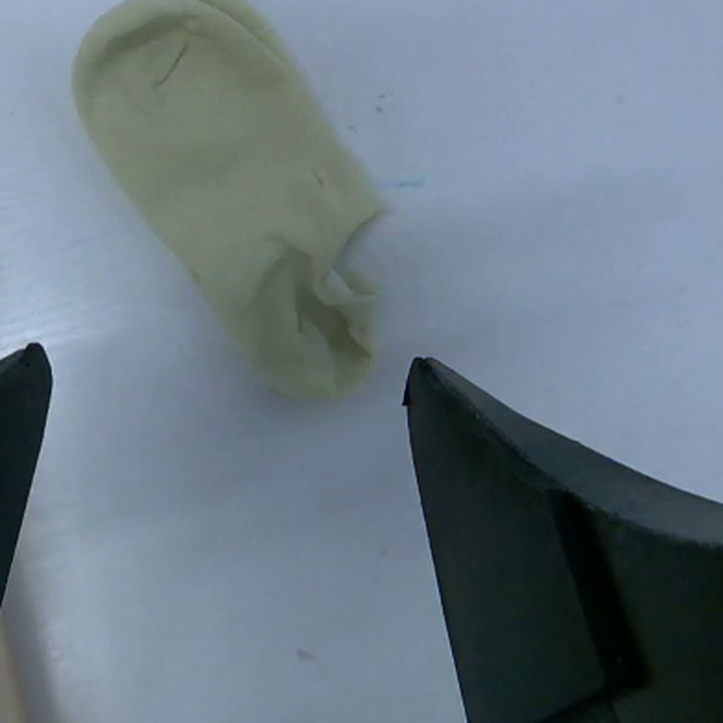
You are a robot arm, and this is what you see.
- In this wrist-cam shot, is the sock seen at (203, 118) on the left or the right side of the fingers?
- left
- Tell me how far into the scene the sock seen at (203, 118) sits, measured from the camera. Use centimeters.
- 26.4 centimeters
